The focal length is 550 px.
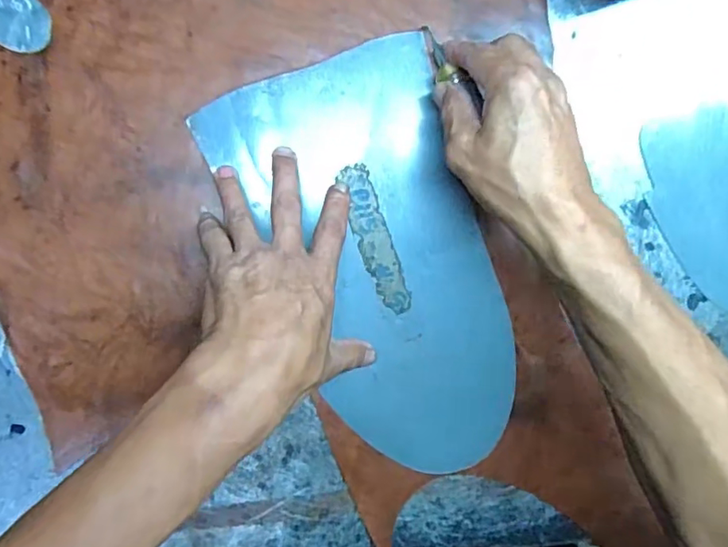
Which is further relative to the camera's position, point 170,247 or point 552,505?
point 552,505

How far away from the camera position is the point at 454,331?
1.320 ft

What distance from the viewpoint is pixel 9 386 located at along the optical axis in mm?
376

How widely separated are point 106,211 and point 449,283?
24.3cm

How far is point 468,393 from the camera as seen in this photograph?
405 mm

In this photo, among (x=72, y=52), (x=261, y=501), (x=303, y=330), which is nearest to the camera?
(x=303, y=330)

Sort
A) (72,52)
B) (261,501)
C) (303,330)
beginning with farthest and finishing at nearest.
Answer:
(261,501), (72,52), (303,330)

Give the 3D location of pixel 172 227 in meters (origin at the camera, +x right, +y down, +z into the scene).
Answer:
(-0.132, -0.032, 0.377)

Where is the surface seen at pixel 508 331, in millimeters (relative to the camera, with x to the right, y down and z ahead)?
(106, 43, 403)

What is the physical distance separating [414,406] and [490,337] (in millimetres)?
76

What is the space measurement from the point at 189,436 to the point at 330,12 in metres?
0.29

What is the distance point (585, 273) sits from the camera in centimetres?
28.6

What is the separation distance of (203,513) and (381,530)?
0.13m

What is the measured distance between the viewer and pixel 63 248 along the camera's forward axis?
0.37 meters

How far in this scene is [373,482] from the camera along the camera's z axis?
1.337 feet

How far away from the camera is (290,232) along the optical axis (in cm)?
33.9

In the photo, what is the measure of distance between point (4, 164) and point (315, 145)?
0.672 ft

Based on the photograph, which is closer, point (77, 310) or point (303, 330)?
point (303, 330)

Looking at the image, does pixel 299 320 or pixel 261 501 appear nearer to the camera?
pixel 299 320

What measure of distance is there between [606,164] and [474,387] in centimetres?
19.1

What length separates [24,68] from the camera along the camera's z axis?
35.9cm

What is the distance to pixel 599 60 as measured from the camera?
0.40m

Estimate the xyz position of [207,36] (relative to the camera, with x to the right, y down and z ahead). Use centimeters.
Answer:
(-10.5, -15.9, 36.7)
